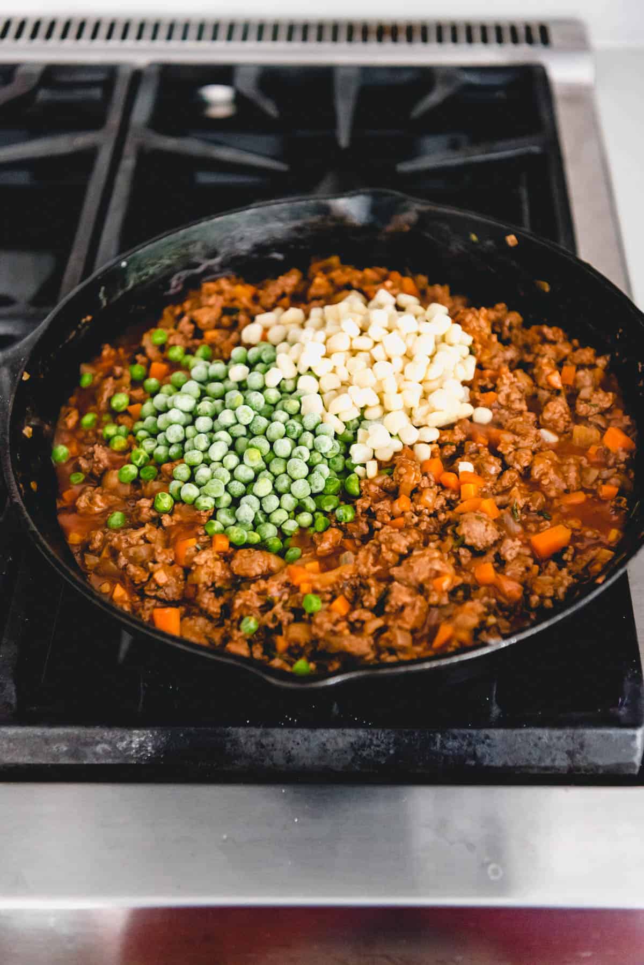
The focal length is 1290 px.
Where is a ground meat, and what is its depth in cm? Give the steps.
Pixel: (378, 545)
Edge pixels: (59, 516), (629, 477)
Span in the image = sqrt((629 - 59)^2 + (516 - 477)^2) = 571 px
Real span ≈ 26.5 cm
Distance from the camera = focal length * real span / span in the image = 1290 * 26.5 / 571 = 59.9 cm
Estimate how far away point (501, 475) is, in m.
0.609
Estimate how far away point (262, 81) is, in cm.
76.9
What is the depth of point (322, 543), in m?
0.592
